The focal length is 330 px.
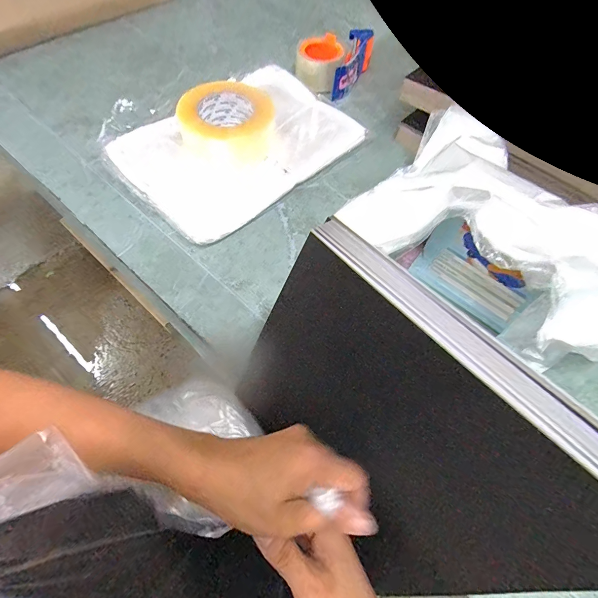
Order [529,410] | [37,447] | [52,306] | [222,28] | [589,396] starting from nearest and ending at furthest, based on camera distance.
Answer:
1. [37,447]
2. [529,410]
3. [589,396]
4. [222,28]
5. [52,306]

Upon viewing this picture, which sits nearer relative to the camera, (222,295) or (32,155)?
(222,295)

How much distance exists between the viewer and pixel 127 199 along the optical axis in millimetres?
462

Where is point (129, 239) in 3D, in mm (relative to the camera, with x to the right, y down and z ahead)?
(-224, -79, 436)

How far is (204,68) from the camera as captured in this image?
64.1 cm

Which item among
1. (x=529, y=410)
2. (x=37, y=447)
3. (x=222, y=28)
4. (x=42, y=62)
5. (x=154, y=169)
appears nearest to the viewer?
(x=37, y=447)

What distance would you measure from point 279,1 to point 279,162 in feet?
2.10

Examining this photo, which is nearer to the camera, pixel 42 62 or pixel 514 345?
pixel 514 345

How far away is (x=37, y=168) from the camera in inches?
19.09

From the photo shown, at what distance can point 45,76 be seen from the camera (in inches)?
24.01

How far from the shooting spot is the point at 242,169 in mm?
492

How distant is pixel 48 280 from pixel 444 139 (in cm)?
159.5

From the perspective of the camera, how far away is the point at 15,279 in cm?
137.3

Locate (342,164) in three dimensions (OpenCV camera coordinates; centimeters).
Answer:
(6.8, -21.3, 52.3)

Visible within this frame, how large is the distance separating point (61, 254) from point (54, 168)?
1124mm

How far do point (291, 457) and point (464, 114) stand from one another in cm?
47.9

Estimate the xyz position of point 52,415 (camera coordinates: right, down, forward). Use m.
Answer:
(-0.175, 0.083, 0.234)

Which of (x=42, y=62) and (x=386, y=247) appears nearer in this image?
(x=386, y=247)

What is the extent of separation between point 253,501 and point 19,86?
2.583ft

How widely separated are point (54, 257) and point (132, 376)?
67.8cm

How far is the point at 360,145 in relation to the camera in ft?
1.77

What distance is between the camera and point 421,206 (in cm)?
40.7

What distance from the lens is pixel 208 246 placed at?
0.43m
